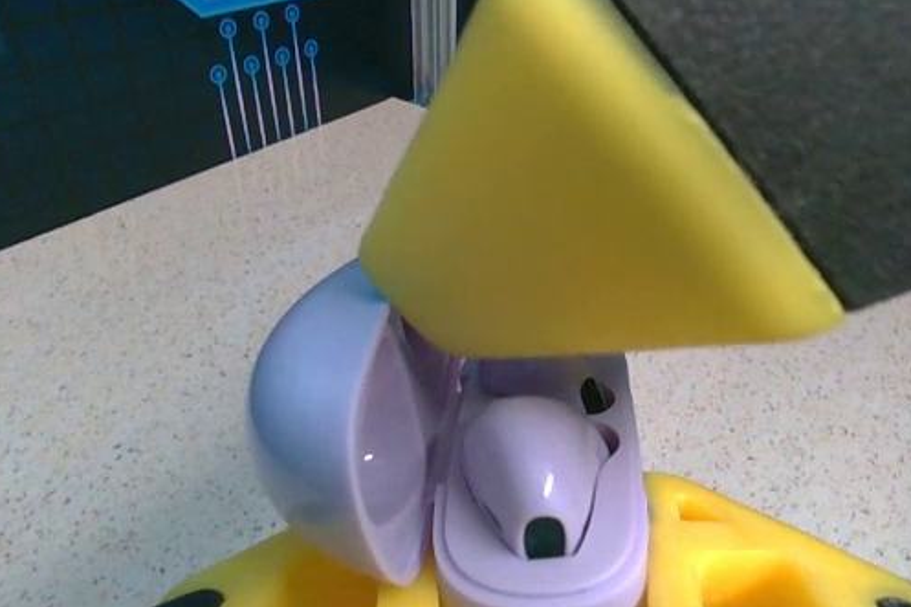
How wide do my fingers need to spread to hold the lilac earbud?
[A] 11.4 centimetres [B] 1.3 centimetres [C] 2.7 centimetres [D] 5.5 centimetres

[B] 1.3 centimetres

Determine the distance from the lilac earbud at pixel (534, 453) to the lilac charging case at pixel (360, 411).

1.6 centimetres.

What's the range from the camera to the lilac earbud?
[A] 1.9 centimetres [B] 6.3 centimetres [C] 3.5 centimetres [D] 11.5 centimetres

[B] 6.3 centimetres

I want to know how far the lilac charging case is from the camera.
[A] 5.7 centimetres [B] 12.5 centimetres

[A] 5.7 centimetres

